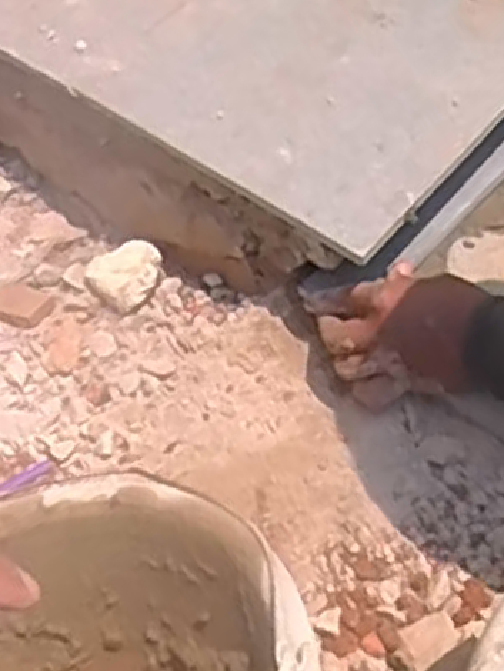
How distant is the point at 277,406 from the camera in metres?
0.734

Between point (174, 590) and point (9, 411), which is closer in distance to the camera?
point (174, 590)

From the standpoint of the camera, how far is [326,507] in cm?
66.3

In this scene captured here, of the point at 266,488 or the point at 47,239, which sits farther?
the point at 47,239

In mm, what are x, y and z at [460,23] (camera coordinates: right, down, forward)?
(182, -272, 805)

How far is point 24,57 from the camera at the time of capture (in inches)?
32.35

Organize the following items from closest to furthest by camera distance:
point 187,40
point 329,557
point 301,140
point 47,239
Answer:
1. point 329,557
2. point 301,140
3. point 187,40
4. point 47,239

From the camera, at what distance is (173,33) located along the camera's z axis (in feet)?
2.696

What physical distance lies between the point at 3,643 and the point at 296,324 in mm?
330

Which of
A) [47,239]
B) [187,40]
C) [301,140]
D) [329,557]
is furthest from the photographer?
[47,239]

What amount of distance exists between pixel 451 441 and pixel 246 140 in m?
0.280

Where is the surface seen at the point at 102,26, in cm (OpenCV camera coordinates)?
(-13.4, -27.6, 83.2)

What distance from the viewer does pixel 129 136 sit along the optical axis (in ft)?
2.545

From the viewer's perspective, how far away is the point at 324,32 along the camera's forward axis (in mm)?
811

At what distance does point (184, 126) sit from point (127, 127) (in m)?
0.048

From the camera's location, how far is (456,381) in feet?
2.244

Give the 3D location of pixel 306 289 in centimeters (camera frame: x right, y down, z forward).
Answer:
(4.3, -3.7, 75.3)

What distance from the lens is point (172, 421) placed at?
734 mm

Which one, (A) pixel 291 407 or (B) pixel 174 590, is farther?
(A) pixel 291 407

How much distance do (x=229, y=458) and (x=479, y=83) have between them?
360mm

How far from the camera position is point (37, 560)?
0.570 metres

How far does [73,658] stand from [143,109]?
416mm

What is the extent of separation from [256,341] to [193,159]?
15.4cm
